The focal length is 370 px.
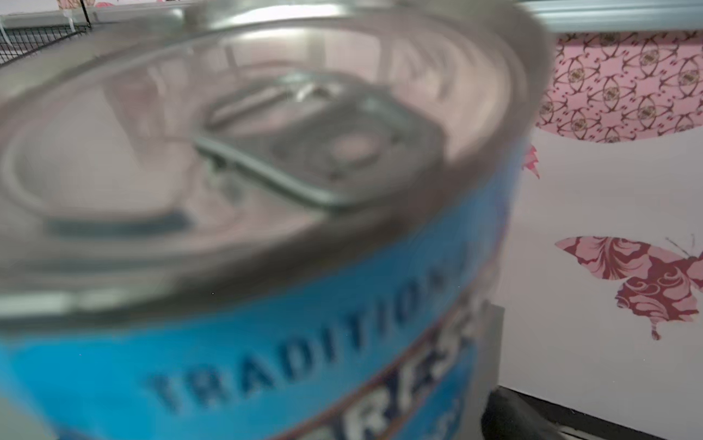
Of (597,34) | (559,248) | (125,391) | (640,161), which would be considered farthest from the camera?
(559,248)

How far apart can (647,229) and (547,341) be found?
0.164m

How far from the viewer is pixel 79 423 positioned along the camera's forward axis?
68 mm

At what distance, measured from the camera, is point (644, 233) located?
35.6 centimetres

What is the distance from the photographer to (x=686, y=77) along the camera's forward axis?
0.895 feet

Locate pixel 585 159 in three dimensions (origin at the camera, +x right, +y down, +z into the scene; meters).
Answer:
(0.190, -0.048, 0.329)

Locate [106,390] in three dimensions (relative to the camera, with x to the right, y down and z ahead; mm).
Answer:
(-47, 30, 66)

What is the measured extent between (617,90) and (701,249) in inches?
6.31

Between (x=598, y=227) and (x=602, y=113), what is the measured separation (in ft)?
0.354

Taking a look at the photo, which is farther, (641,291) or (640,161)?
(641,291)

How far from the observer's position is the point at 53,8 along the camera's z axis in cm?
37.8

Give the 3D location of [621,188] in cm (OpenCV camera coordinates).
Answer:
(22.1, -2.6, 33.6)

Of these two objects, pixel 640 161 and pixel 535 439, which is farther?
pixel 640 161

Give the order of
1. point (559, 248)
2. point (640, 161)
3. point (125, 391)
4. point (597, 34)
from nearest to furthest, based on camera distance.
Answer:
point (125, 391) < point (597, 34) < point (640, 161) < point (559, 248)

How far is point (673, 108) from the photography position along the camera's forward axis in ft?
0.942

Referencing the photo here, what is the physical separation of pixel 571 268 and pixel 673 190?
0.348 feet

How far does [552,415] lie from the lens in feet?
1.589

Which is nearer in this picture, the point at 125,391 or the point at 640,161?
the point at 125,391

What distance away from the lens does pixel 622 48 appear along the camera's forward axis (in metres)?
0.271

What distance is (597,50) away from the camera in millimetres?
276

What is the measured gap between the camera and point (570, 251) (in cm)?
38.7

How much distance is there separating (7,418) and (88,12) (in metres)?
0.379

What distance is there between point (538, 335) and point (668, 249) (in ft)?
0.502
